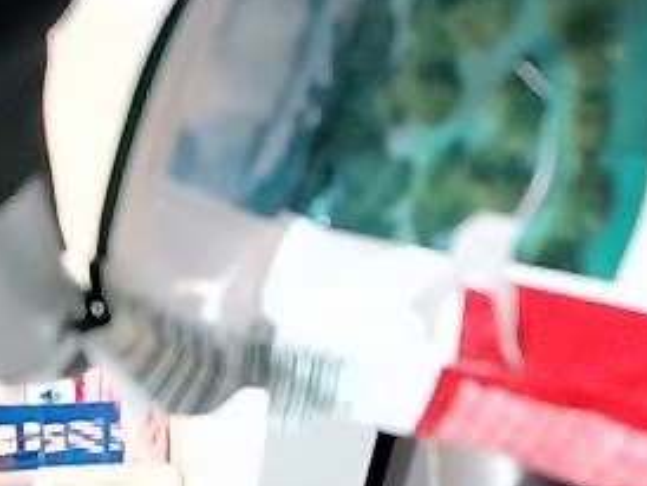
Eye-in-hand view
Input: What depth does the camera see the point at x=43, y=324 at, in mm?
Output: It's roughly 95 mm from the lens.
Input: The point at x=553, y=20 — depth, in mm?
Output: I'd say 95 mm.
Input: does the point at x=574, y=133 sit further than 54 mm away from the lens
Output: Yep
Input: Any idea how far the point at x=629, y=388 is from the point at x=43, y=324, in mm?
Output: Around 73 mm.
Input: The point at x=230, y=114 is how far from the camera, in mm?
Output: 97 mm.
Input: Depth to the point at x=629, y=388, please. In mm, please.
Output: The camera is 102 mm from the point at x=629, y=388.
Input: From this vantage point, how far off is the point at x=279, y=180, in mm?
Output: The point at x=279, y=180 sits about 99 mm away.
